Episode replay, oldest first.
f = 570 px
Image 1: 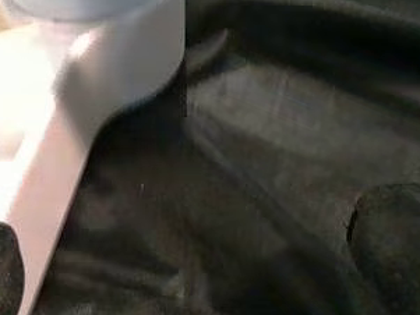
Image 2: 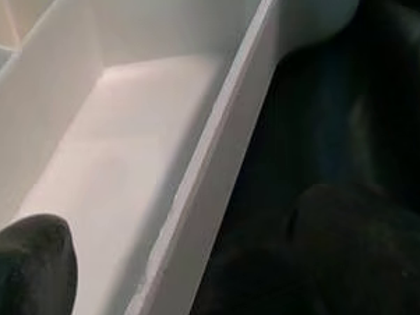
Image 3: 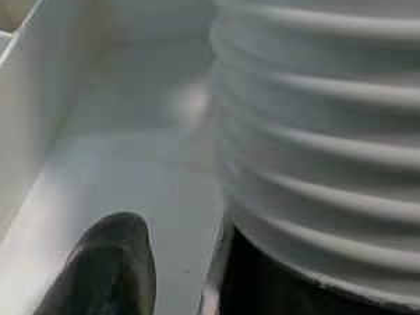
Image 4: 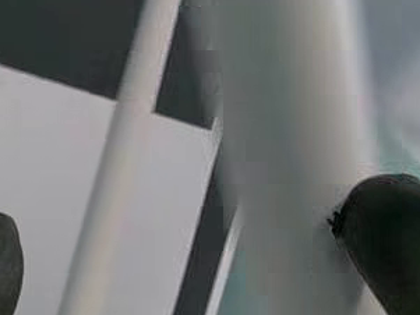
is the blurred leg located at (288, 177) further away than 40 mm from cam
yes
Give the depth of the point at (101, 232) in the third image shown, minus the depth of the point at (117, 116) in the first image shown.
-95 mm
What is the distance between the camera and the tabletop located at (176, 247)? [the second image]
108 mm
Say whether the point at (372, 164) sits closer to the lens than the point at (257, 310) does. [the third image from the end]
no
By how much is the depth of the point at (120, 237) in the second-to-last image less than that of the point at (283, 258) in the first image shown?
72 mm
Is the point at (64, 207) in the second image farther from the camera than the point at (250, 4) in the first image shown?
no
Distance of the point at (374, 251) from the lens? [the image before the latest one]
63 mm
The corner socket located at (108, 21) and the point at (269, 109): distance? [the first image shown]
58 mm
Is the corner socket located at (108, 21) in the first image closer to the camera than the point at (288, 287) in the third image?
no
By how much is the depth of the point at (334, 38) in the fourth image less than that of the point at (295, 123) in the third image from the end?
61 mm
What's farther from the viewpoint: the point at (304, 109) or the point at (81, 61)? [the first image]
the point at (304, 109)
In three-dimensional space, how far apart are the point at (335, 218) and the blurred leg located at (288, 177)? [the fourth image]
11 mm
